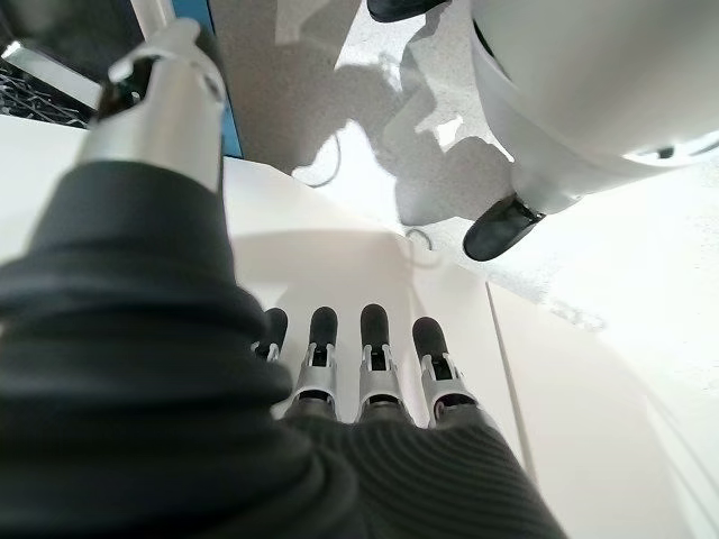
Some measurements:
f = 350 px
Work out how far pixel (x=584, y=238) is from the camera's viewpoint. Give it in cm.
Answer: 56.7
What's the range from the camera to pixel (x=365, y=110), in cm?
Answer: 58.7
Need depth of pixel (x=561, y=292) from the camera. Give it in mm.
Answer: 583
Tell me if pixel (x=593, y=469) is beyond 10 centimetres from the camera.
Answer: Yes.
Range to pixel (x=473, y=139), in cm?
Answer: 53.7
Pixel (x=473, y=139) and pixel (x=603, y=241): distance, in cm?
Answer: 25.8
